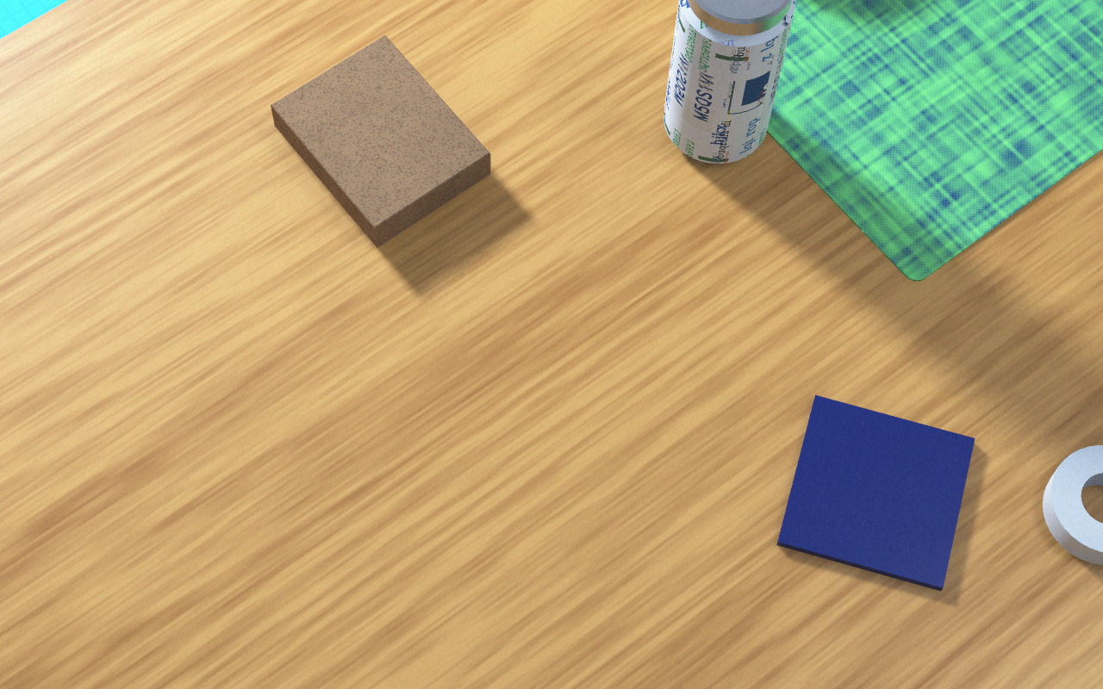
real distance point (685, 9) to the tile at (877, 493) - 298 mm
the tile at (877, 493) distance from lens - 1109 mm
Distance (the box at (381, 140), point (925, 444)) - 376 mm
distance from camera to the box at (381, 140) - 1182 mm
